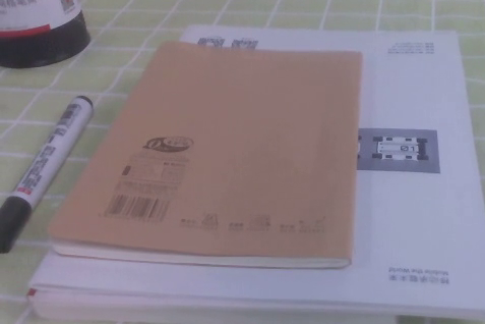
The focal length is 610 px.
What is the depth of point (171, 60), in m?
0.419
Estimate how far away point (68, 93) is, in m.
0.462
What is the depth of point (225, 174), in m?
0.324
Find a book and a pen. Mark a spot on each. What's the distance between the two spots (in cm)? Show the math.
Book: pixel (225, 161), depth ≈ 33.3 cm
Pen: pixel (16, 209), depth ≈ 33.8 cm
Gap across the image ≈ 11.7 cm
Depth gap = 33.8 - 33.3 = 0.5 cm
Total distance = √(gap across the image² + depth gap²) = √(11.7² + 0.5²) = 11.7 cm
